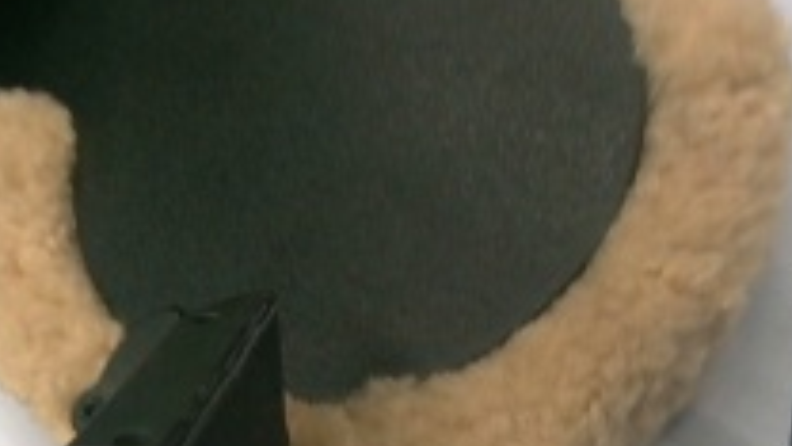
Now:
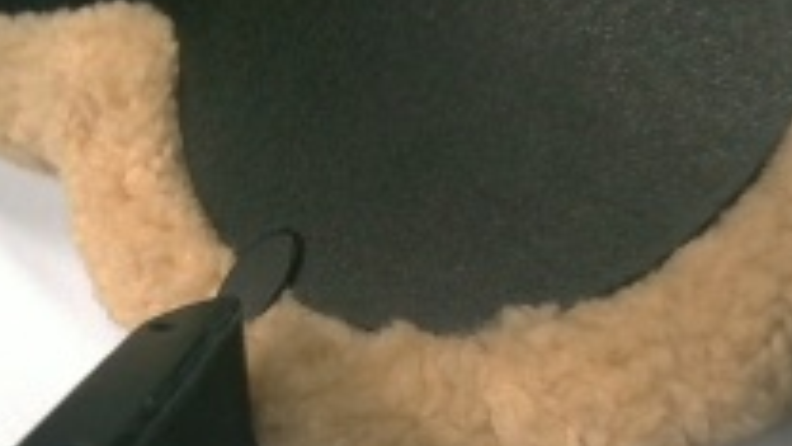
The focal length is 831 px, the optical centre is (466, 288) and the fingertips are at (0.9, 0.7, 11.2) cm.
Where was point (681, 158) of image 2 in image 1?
[521, 255]
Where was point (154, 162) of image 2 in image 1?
[48, 241]
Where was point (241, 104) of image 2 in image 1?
[135, 192]
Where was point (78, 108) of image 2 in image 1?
out of view
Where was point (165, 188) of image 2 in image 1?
[58, 266]
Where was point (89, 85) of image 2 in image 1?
out of view
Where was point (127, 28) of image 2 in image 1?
[26, 116]
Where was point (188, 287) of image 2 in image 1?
[77, 359]
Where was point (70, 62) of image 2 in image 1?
out of view
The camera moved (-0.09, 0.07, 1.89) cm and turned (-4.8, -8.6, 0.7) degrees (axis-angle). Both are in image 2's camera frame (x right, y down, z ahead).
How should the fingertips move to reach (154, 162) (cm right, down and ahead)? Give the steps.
Same point in image 1: (48, 241)
Lens distortion: small
With the camera's turn undone = (48, 241) rotated by (4.8, 8.6, -0.7) degrees = (191, 180)
Parallax in x = 191 - 154 = 37 px
Pixels from centre = 191 - 466 = -275 px
Depth = (focal length * move right - pixels from centre * move ahead) / parallax = (831 * (-0.09) - (-275) * 1.89) / 37 = (-74.79 - (-519.75)) / 37 = 444.96 / 37 = 12.0 cm
Right of the camera = (x - centre x) * depth / focal length = (154 - 466) * 12.0 / 831 = -4.5 cm
Down from the camera = (y - centre y) * depth / focal length = (162 - 288) * 12.0 / 831 = -1.8 cm
Offset = (right, down, depth) - fingertips = (-4.5, -1.8, 12.0) - (0.9, 0.7, 11.2) = (-5.4, -2.5, 0.8) cm
Would closing now pinch that exact spot? no
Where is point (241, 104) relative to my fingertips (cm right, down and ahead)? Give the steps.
Same point in image 1: (135, 192)
Lens distortion: small
With the camera's turn undone = (135, 192) rotated by (4.8, 8.6, -0.7) degrees = (268, 130)
Parallax in x = 268 - 241 = 27 px
Pixels from centre = 268 - 466 = -198 px
Depth = (focal length * move right - pixels from centre * move ahead) / parallax = (831 * (-0.09) - (-198) * 1.89) / 27 = (-74.79 - (-374.22)) / 27 = 299.43 / 27 = 11.1 cm
Right of the camera = (x - centre x) * depth / focal length = (241 - 466) * 11.1 / 831 = -3.0 cm
Down from the camera = (y - centre y) * depth / focal length = (104 - 288) * 11.1 / 831 = -2.5 cm
Offset = (right, down, depth) - fingertips = (-3.0, -2.5, 11.1) - (0.9, 0.7, 11.2) = (-3.9, -3.2, -0.1) cm
Would closing now pinch that exact spot? no
